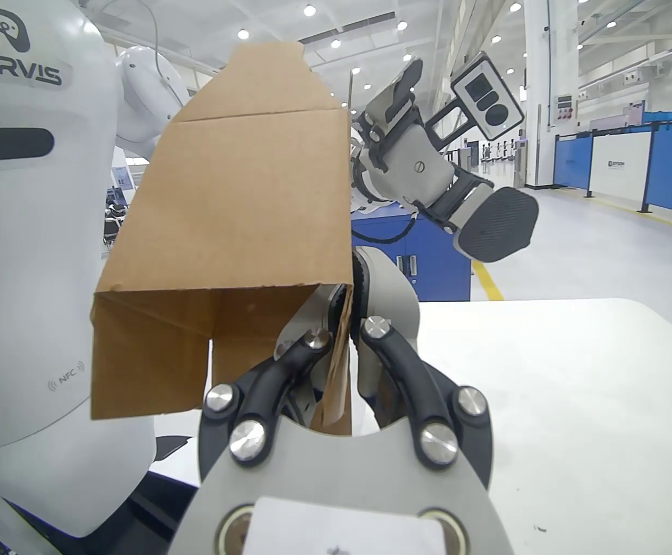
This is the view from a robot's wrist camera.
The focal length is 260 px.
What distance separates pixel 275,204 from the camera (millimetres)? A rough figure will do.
about 87 mm
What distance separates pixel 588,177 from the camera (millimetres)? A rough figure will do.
about 3950 mm
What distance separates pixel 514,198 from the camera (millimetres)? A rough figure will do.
about 174 mm
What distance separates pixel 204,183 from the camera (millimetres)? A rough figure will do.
about 94 mm
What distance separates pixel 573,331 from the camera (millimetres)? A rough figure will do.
about 503 mm
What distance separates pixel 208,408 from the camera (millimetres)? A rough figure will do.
about 71 mm
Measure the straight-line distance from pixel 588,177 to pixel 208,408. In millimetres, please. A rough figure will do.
about 6002 mm
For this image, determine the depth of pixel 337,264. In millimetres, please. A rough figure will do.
about 78 mm
